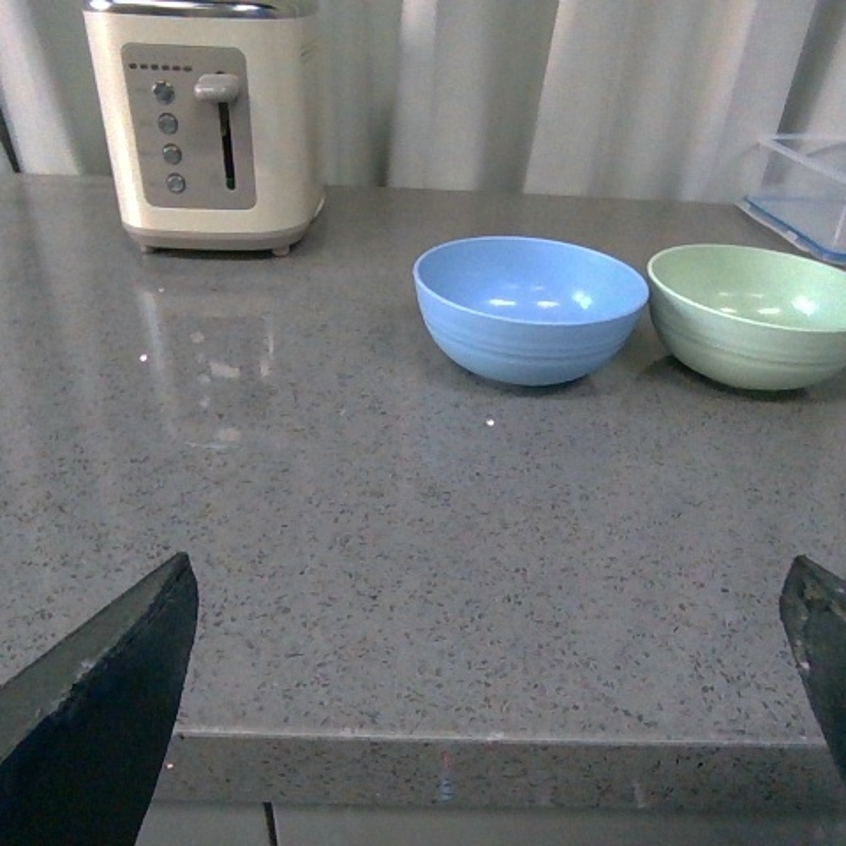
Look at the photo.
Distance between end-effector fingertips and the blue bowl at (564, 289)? 0.384 m
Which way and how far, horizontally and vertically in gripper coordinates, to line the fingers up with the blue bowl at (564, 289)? 0.088 m right, 0.078 m down
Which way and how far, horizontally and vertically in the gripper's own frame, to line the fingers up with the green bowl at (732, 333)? 0.159 m right, 0.071 m down
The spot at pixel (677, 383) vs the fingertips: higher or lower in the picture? higher
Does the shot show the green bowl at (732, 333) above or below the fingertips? above
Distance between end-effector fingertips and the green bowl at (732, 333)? 0.323 m
